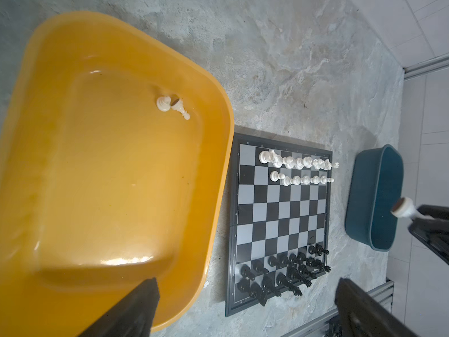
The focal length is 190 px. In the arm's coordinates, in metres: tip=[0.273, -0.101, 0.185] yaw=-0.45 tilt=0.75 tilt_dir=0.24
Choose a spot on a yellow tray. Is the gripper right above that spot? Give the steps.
Yellow tray: pixel (104, 194)
Spot straight below the gripper: (161, 221)
Gap right in the image ≈ -0.058 m
Gap up in the image ≈ 0.034 m
Image right, in the arm's axes = (cos(yaw), sin(yaw)) = (cos(-0.45), sin(-0.45)) = (0.900, -0.435)
Image up, in the arm's axes = (-sin(yaw), cos(yaw)) = (0.435, 0.900)
Move = gap right * image right + gap up * image up = -0.058 * (0.900, -0.435) + 0.034 * (0.435, 0.900) = (-0.037, 0.056) m
New position = tip + move = (0.273, -0.101) + (-0.037, 0.056) = (0.236, -0.045) m
Distance to move = sqrt((-0.037)^2 + 0.056^2) = 0.067 m
Lined up (within 0.02 m)? 0.067 >= 0.02, so no
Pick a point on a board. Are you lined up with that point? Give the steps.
Board: pixel (278, 214)
Spot straight below the gripper: (161, 221)
Gap right in the image ≈ 0.181 m
Gap up in the image ≈ -0.011 m (as if seen from straight overhead; perspective puts the point's pixel above the landing spot)
Image right, in the arm's axes = (cos(yaw), sin(yaw)) = (cos(-0.45), sin(-0.45)) = (0.900, -0.435)
Image up, in the arm's axes = (-sin(yaw), cos(yaw)) = (0.435, 0.900)
Move = gap right * image right + gap up * image up = 0.181 * (0.900, -0.435) + (-0.011) * (0.435, 0.900) = (0.158, -0.089) m
New position = tip + move = (0.273, -0.101) + (0.158, -0.089) = (0.431, -0.190) m
Distance to move = sqrt(0.158^2 + (-0.089)^2) = 0.181 m
Lined up (within 0.02 m)? 0.181 >= 0.02, so no
